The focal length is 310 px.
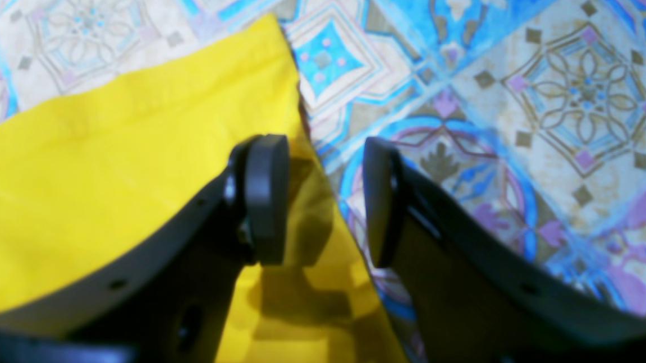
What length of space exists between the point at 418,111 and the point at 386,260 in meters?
0.076

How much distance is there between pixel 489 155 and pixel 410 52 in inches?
2.39

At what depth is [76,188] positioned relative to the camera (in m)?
0.138

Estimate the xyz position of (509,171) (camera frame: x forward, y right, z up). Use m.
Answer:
(0.137, 0.083, 0.005)

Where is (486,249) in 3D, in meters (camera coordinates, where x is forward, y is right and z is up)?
(0.064, 0.034, -0.014)

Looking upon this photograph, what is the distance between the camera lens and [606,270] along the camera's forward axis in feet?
0.423

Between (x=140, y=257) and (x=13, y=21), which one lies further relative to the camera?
(x=13, y=21)

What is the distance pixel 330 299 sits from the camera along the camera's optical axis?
0.128 m

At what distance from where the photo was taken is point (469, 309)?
6.3 cm

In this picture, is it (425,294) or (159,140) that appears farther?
(159,140)

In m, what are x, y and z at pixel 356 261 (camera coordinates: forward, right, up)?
(0.131, 0.014, -0.034)

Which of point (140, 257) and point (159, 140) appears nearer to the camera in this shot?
point (140, 257)

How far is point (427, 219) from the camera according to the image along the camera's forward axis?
0.076 m

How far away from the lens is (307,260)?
13.1 cm

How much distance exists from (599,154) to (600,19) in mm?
69

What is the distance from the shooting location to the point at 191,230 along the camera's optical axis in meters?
0.070

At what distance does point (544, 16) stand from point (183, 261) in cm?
18.8

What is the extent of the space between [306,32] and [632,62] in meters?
0.156

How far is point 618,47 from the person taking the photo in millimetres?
145

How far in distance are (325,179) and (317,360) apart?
2.89 inches

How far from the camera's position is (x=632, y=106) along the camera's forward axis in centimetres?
14.0
